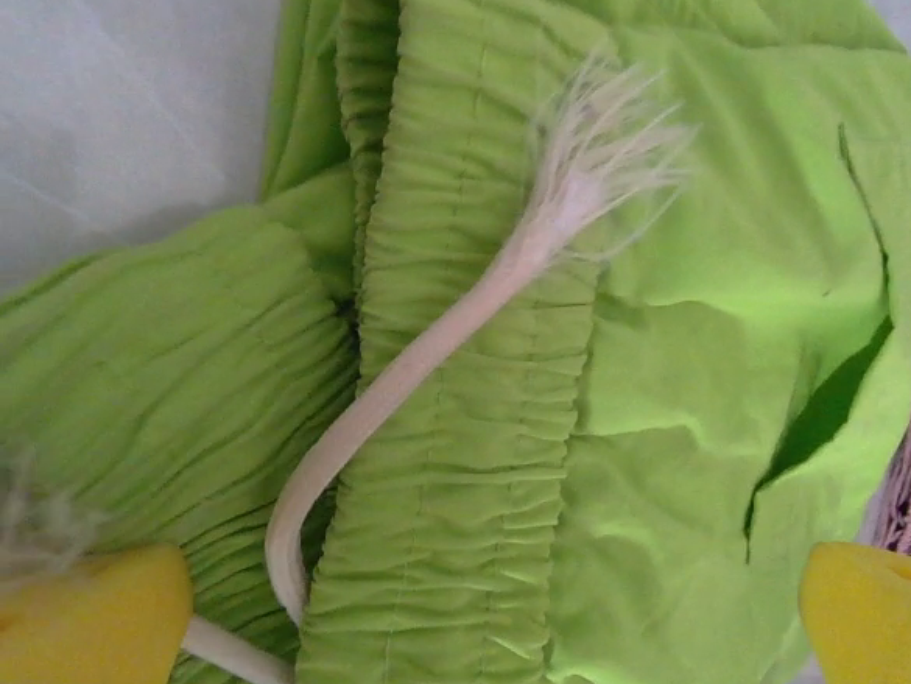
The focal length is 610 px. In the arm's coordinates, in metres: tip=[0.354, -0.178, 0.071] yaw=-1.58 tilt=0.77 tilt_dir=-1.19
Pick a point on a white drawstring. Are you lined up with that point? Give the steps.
White drawstring: at (452, 320)
Spot straight below the gripper: (471, 562)
Offset right in the picture: about 0.000 m
Offset up in the picture: about 0.038 m
Picture right, in the arm's axes = (cos(yaw), sin(yaw)) = (cos(-1.58), sin(-1.58)) = (-0.009, -1.000)
Picture up, in the arm's axes = (-sin(yaw), cos(yaw)) = (1.000, -0.009)
Move = offset right * picture right + offset up * picture up = 0.000 * (-0.009, -1.000) + 0.038 * (1.000, -0.009) = (0.038, 0.000) m
Goal = tip + move = (0.354, -0.178) + (0.038, 0.000) = (0.392, -0.178) m
Length of the move = sqrt(0.038^2 + 0.000^2) = 0.038 m
Lined up (within 0.02 m)? 0.038 >= 0.02, so no
